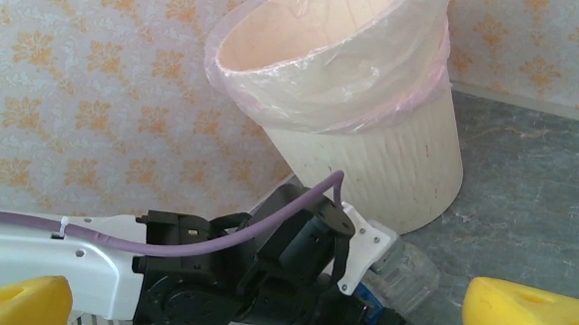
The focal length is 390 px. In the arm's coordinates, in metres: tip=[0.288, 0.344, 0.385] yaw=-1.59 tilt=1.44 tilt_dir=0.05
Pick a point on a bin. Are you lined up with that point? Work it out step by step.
Bin: pixel (363, 113)
Going straight down, the gripper lands: below the image
Gap right in the image ≈ 0.038 m
Gap up in the image ≈ 0.281 m
Image right, in the arm's axes = (cos(yaw), sin(yaw)) = (cos(-1.59), sin(-1.59)) = (-0.019, -1.000)
Image up, in the arm's axes = (-sin(yaw), cos(yaw)) = (1.000, -0.019)
Move = gap right * image right + gap up * image up = 0.038 * (-0.019, -1.000) + 0.281 * (1.000, -0.019) = (0.280, -0.043) m
New position = tip + move = (0.288, 0.344) + (0.280, -0.043) = (0.568, 0.301) m
Distance to move = sqrt(0.280^2 + (-0.043)^2) = 0.283 m
Lined up (within 0.02 m)? 0.283 >= 0.02, so no
